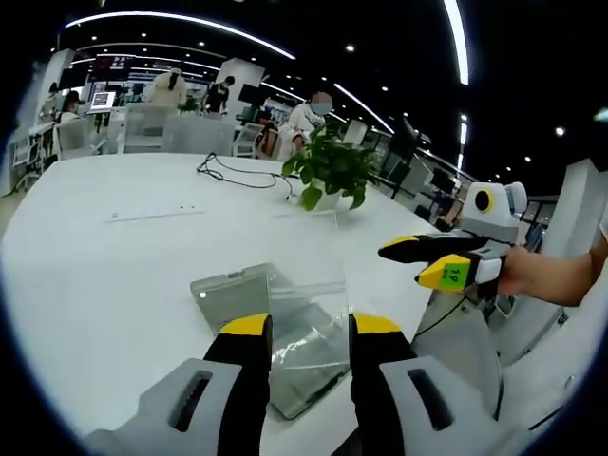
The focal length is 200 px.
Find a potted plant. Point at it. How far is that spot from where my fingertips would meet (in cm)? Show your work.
Where the fingertips would meet: pixel (313, 320), depth: about 11.6 cm
Potted plant: pixel (336, 168), depth: about 63.5 cm
Forward = object depth - fingertip depth = 63.5 - 11.6 = 51.9 cm
Right of the fingertips: about 9.1 cm
Down from the fingertips: about -25.0 cm
Straight-line distance = sqrt(forward^2 + right^2 + down^2) = sqrt(51.9^2 + 9.1^2 + (-25.0)^2) = 58.3 cm
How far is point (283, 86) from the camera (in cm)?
464.1
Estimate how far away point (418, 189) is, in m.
5.178
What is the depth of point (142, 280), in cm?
24.1
